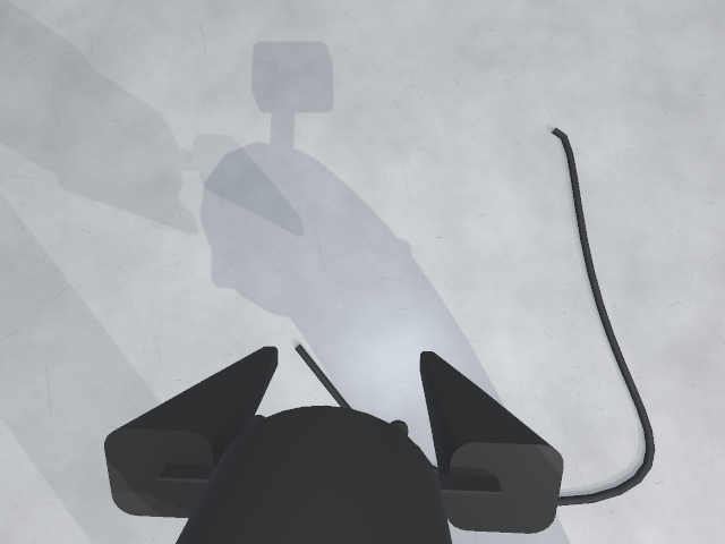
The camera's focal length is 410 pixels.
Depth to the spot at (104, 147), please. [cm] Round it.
29 cm
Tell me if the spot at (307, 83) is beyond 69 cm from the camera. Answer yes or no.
No
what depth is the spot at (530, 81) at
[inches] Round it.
12 in
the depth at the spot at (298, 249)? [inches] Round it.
11 in
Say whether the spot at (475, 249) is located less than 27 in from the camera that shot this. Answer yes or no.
Yes
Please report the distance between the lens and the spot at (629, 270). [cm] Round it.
27 cm
